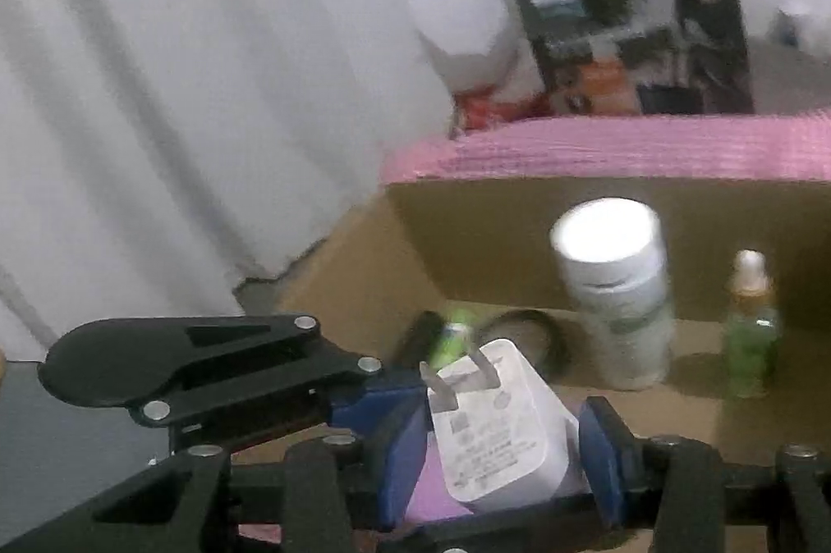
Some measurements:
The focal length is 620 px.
What horizontal direction, left or right, takes the white-lidded jar to the small green dropper bottle in this picture? Return JSON.

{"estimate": "right"}

Is the white-lidded jar broader than 7 centimeters? Return JSON.

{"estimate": false}

